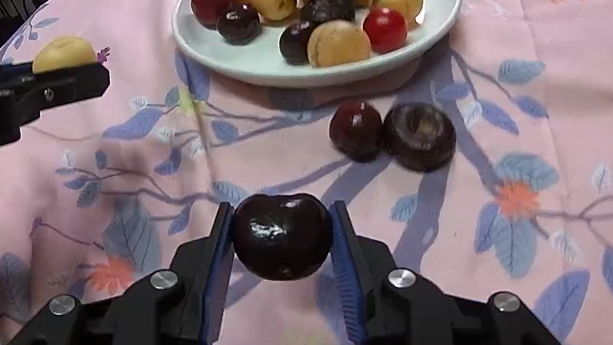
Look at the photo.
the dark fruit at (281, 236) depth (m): 0.108
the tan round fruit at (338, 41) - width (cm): 4.1
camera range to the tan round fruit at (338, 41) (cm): 21.9
